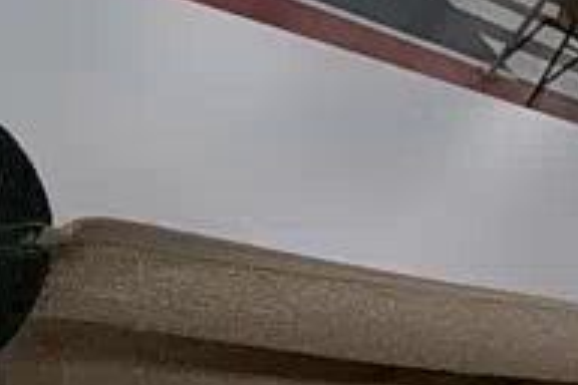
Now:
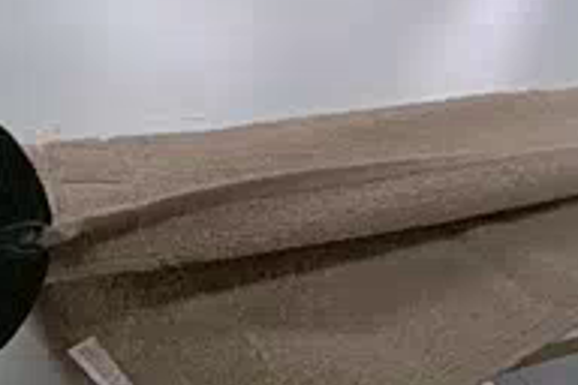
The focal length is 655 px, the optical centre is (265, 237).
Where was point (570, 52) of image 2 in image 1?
out of view
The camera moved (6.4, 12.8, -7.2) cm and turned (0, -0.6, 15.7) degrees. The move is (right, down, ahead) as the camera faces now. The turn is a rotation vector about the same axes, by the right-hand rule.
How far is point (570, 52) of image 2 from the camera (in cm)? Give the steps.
Same point in image 1: out of view, so can't triangulate
Estimated depth ≈ 65.0 cm
